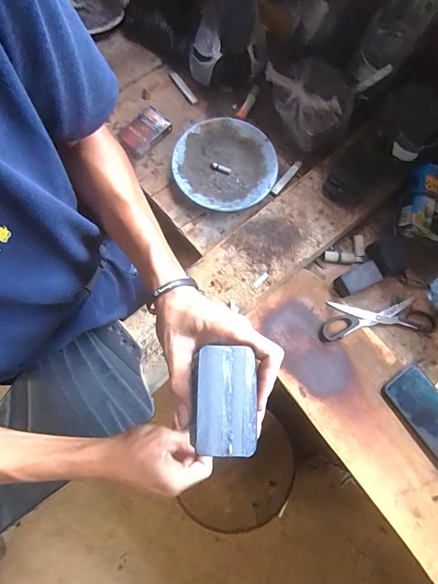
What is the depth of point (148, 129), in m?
0.65
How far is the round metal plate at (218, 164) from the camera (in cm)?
65.6
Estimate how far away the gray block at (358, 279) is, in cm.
60.4
